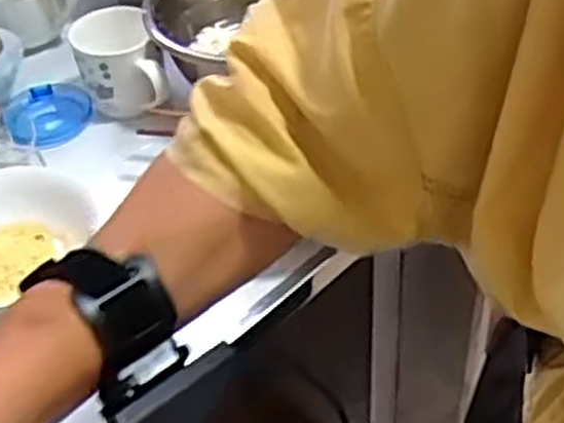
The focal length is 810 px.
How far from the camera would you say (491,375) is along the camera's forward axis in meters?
0.59

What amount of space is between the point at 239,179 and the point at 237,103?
38 mm

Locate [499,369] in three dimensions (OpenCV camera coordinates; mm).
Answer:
(159, 115, 580)

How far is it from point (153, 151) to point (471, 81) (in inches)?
20.01

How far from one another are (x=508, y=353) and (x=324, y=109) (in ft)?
0.99

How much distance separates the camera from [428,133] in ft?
1.09

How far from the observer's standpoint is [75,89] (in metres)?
0.86

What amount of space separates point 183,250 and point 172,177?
0.04m

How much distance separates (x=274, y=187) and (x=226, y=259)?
0.131 ft

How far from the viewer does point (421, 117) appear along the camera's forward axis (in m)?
0.33

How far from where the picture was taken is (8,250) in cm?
67.5

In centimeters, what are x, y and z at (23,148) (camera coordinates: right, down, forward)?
(-24.6, -6.0, 78.9)

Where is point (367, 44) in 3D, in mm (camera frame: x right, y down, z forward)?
(35, -68, 332)

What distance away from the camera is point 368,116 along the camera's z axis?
1.119ft

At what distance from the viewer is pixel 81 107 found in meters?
0.85

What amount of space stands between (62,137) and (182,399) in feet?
1.68

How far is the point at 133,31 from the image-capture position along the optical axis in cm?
82.5

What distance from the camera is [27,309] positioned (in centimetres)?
32.2
